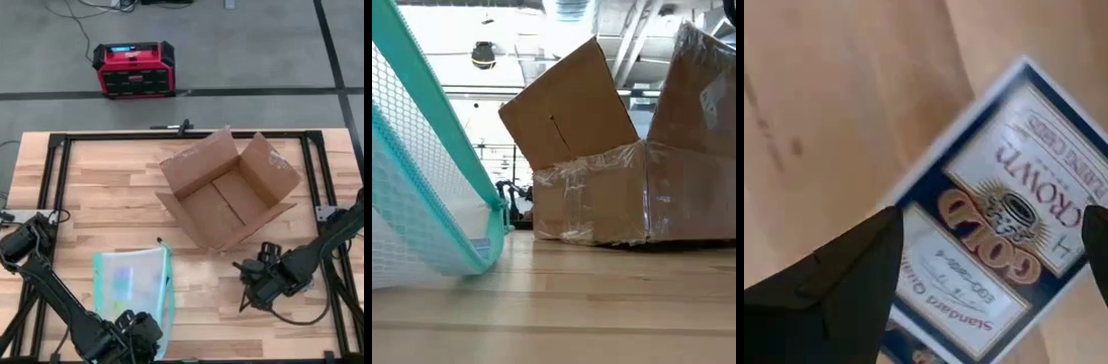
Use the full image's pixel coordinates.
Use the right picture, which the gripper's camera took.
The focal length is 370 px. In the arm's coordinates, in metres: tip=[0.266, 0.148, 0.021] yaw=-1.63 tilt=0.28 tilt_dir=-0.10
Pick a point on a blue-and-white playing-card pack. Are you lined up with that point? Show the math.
Blue-and-white playing-card pack: at (1024, 216)
Going straight down, the gripper lands at: (992, 203)
Gap right in the image ≈ 0.012 m
Gap up in the image ≈ -0.005 m
Image right, in the arm's axes = (cos(yaw), sin(yaw)) = (cos(-1.63), sin(-1.63)) = (-0.059, -0.998)
Image up, in the arm's axes = (-sin(yaw), cos(yaw)) = (0.998, -0.059)
Move = gap right · image right + gap up · image up = 0.012 · (-0.059, -0.998) + (-0.005) · (0.998, -0.059) = (-0.006, -0.012) m
Target = tip + move = (0.266, 0.148) + (-0.006, -0.012) = (0.260, 0.136) m
Distance to move = √((-0.006)² + (-0.012)²) = 0.013 m
Lined up (within 0.02 m)? 0.013 < 0.02, so yes
